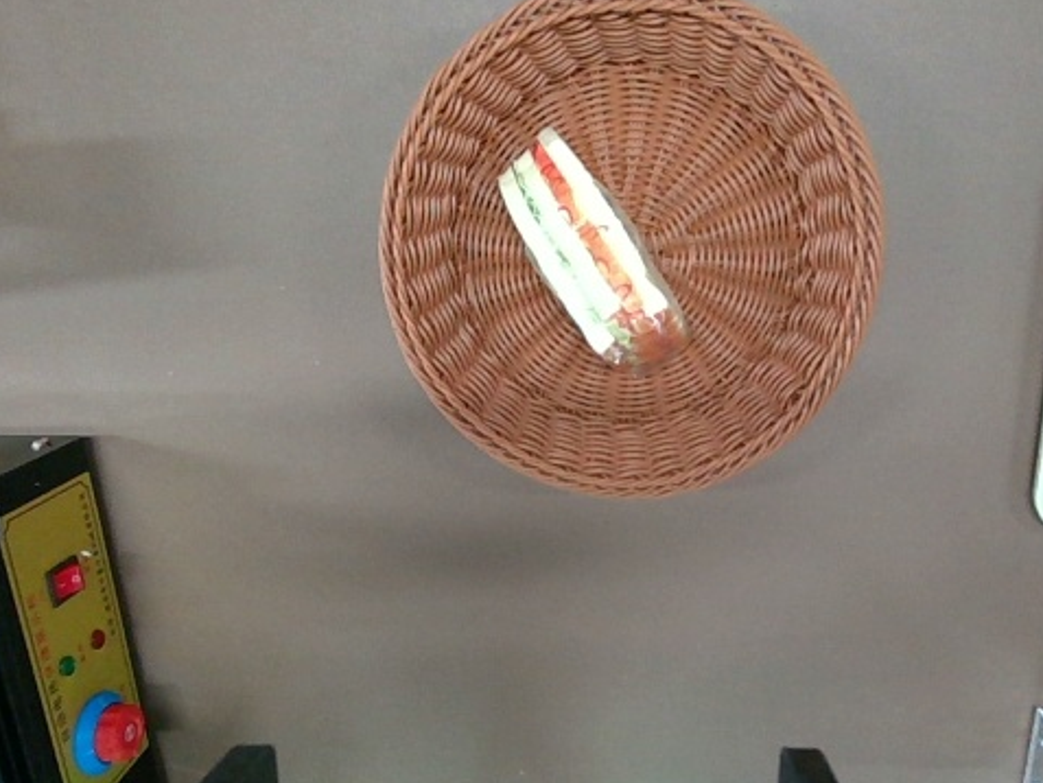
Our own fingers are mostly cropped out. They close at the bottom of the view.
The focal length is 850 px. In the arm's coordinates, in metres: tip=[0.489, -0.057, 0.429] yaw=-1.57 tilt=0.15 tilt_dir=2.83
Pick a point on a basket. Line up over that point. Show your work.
Basket: at (759, 370)
Where the gripper would land: (605, 373)
Error right in the image ≈ 0.100 m
Error up in the image ≈ 0.003 m
Image right, in the arm's axes = (cos(yaw), sin(yaw)) = (cos(-1.57), sin(-1.57)) = (0.001, -1.000)
Image up, in the arm's axes = (-sin(yaw), cos(yaw)) = (1.000, 0.001)
Move = error right × image right + error up × image up = 0.100 × (0.001, -1.000) + 0.003 × (1.000, 0.001) = (0.003, -0.100) m
Goal = tip + move = (0.489, -0.057) + (0.003, -0.100) = (0.492, -0.157) m
Length of the move = √(0.003² + (-0.100)²) = 0.100 m
Lined up before the move (within 0.02 m)? 0.100 ≥ 0.02, so no
